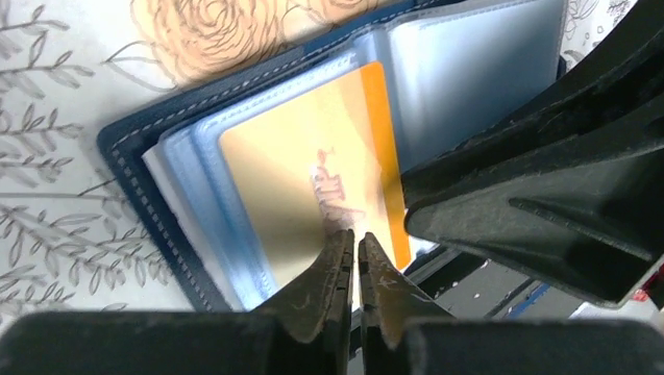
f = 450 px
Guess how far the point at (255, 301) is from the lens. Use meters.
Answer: about 0.146 meters
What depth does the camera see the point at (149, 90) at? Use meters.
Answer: about 0.111 meters
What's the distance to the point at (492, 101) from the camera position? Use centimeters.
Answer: about 16.7 centimeters
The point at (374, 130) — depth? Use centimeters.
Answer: about 14.3 centimeters
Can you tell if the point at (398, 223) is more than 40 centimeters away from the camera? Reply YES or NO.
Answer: NO
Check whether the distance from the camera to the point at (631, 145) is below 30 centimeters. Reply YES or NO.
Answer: YES
